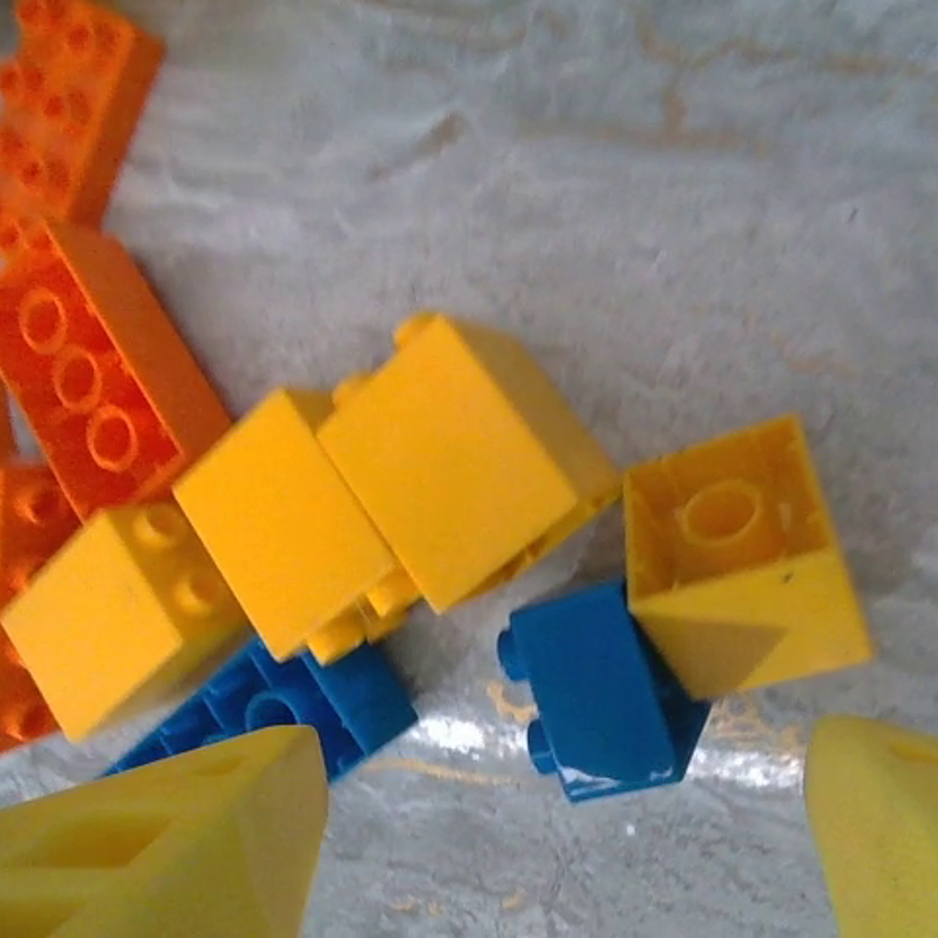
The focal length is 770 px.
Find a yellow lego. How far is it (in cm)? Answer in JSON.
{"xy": [743, 600], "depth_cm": 11.2}
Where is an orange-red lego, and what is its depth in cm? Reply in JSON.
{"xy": [79, 77], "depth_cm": 17.3}
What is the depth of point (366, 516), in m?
0.13
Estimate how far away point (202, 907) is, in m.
0.06
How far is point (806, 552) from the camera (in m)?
0.11
